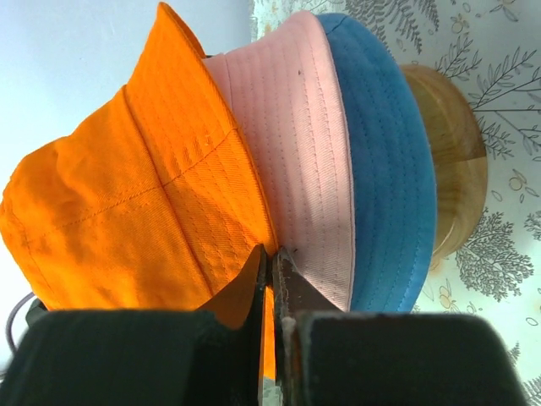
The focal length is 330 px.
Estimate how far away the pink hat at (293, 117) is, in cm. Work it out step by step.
Actual size ≈ 10.8 cm
Endpoints: (261, 39), (353, 262)
Size in pixels = √((353 − 261)² + (262 − 39)²) = 241 px
Distance from the camera = focal length × actual size ÷ size in pixels = 330 × 10.8 ÷ 241 = 14.8 cm
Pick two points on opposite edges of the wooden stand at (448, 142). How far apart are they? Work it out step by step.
Actual size ≈ 11.4 cm
Endpoints: (437, 73), (465, 242)
Size in pixels = √((465 − 437)² + (242 − 73)²) = 171 px
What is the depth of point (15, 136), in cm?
63.1
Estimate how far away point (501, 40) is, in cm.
17.4
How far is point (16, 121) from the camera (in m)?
0.622
